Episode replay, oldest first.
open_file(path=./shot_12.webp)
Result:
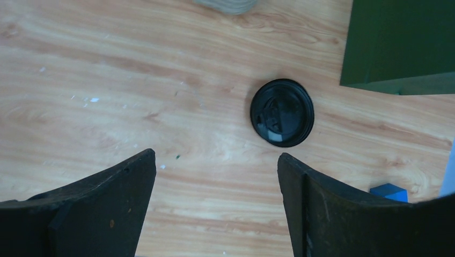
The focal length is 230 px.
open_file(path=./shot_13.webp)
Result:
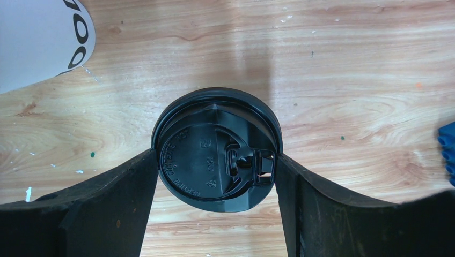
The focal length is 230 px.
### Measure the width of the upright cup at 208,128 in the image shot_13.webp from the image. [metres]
0.08 meters

